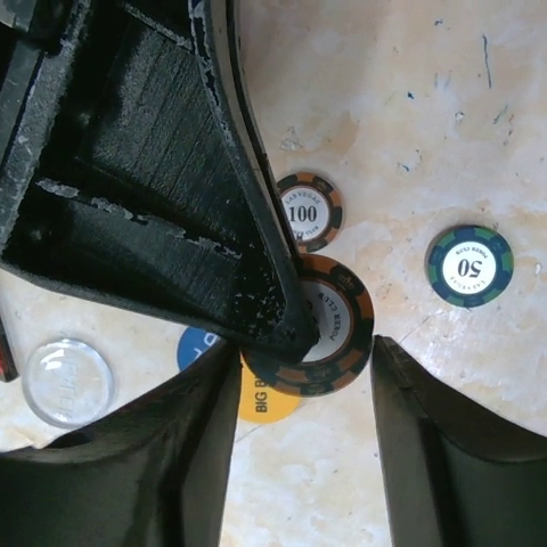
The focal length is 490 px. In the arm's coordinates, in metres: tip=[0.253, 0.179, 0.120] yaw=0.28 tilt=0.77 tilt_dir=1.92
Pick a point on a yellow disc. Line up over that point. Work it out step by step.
Yellow disc: at (267, 405)
Going straight down, the gripper lands at: (326, 296)
Error right in the image ≈ -0.031 m
Error up in the image ≈ -0.058 m
Image right, in the arm's axes = (cos(yaw), sin(yaw)) = (cos(0.28), sin(0.28)) = (0.961, 0.276)
Image up, in the arm's axes = (-sin(yaw), cos(yaw)) = (-0.276, 0.961)
Move = error right × image right + error up × image up = -0.031 × (0.961, 0.276) + (-0.058) × (-0.276, 0.961) = (-0.014, -0.064) m
Target = tip + move = (0.253, 0.179) + (-0.014, -0.064) = (0.239, 0.115) m
Length of the move = √((-0.014)² + (-0.064)²) = 0.066 m
Already lined up (within 0.02 m)? 0.066 ≥ 0.02, so no
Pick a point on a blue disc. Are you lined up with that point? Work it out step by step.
Blue disc: at (472, 256)
Going straight down, the gripper lands at: (326, 296)
Error right in the image ≈ 0.071 m
Error up in the image ≈ 0.022 m
Image right, in the arm's axes = (cos(yaw), sin(yaw)) = (cos(0.28), sin(0.28)) = (0.961, 0.276)
Image up, in the arm's axes = (-sin(yaw), cos(yaw)) = (-0.276, 0.961)
Move = error right × image right + error up × image up = 0.071 × (0.961, 0.276) + 0.022 × (-0.276, 0.961) = (0.062, 0.041) m
Target = tip + move = (0.253, 0.179) + (0.062, 0.041) = (0.315, 0.220) m
Length of the move = √(0.062² + 0.041²) = 0.074 m
Lined up (within 0.02 m)? 0.074 ≥ 0.02, so no
